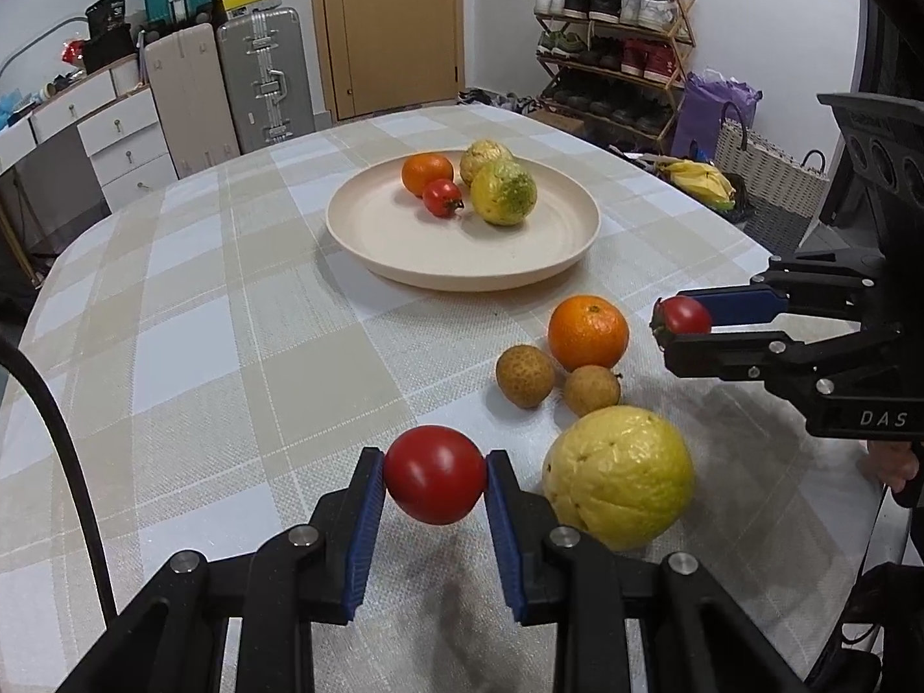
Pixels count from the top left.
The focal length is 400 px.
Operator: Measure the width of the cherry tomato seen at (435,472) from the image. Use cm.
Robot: 3.1cm.
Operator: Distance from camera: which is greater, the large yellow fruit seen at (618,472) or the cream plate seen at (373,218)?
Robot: The cream plate.
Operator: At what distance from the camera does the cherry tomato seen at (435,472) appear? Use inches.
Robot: 4.3in.
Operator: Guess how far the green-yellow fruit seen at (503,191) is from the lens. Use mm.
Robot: 301mm.
